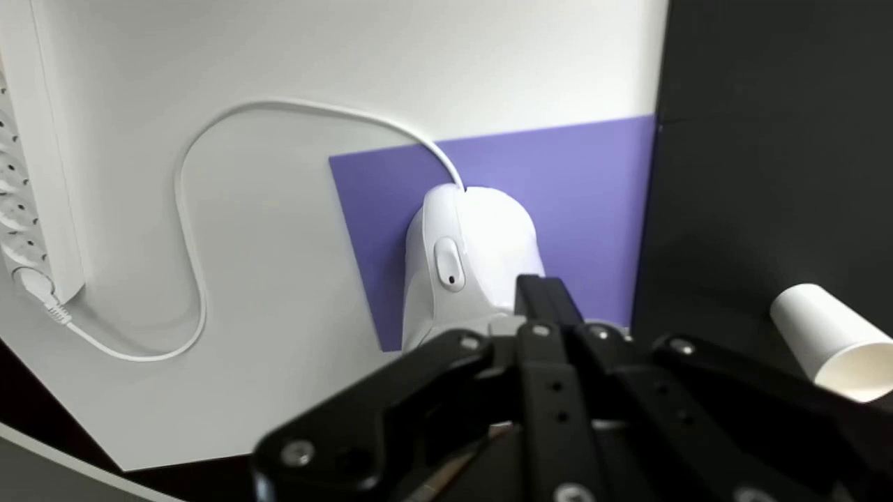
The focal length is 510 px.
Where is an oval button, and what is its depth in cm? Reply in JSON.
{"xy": [449, 264], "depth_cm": 34.9}
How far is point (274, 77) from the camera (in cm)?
44.5
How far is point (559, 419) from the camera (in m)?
0.089
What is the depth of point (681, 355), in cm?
11.7
